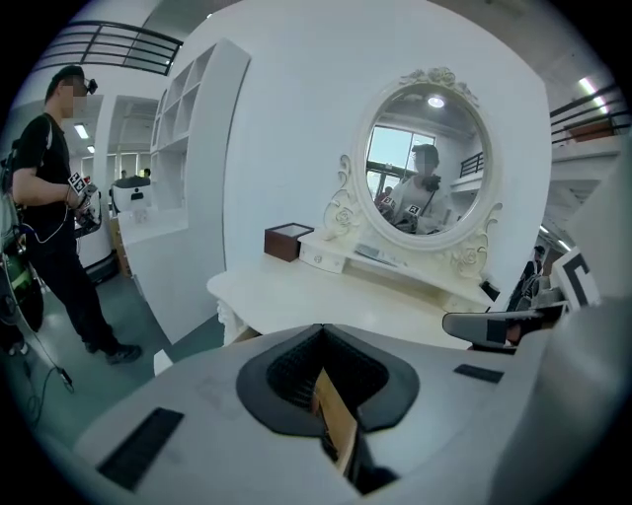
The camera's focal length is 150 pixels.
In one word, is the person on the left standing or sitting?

Standing

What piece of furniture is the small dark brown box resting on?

The white dressing table

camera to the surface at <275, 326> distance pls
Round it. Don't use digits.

twenty-eight centimetres

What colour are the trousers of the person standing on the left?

Black

